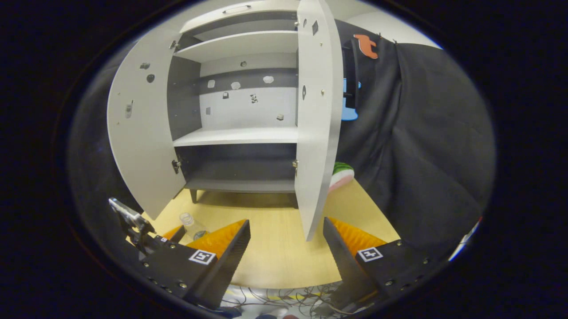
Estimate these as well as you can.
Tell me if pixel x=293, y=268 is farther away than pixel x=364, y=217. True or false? false
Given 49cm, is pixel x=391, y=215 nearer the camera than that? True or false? false
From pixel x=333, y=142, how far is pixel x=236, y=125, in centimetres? 58.2cm
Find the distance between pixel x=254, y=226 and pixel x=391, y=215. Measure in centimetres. 104.4cm
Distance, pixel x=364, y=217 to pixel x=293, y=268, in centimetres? 38.6cm
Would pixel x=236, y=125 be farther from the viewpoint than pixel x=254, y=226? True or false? true
